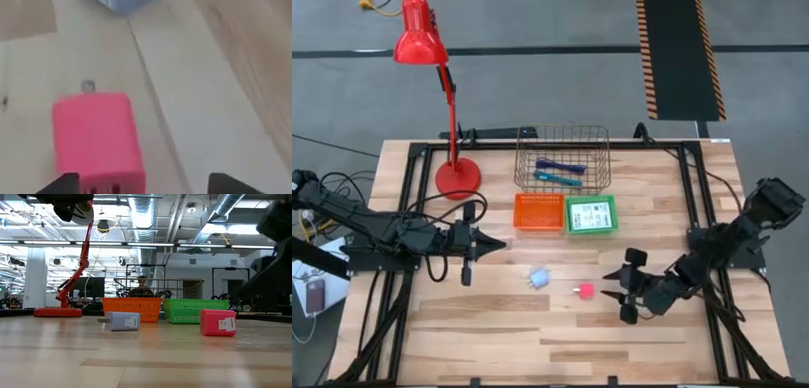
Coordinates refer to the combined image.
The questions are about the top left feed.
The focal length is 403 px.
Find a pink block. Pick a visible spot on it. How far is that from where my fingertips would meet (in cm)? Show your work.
Where the fingertips would meet: at (146, 188), depth ≈ 10.9 cm
Pink block: at (99, 152), depth ≈ 14.5 cm
Forward = object depth - fingertip depth = 14.5 - 10.9 = 3.6 cm
Right of the fingertips ≈ -1.4 cm
Down from the fingertips ≈ -0.7 cm
Straight-line distance = √(forward² + right² + down²) = √(3.6² + (-1.4)² + (-0.7)²) = 3.9 cm
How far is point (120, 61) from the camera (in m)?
0.22
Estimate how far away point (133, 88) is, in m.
0.21
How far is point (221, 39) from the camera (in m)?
0.23
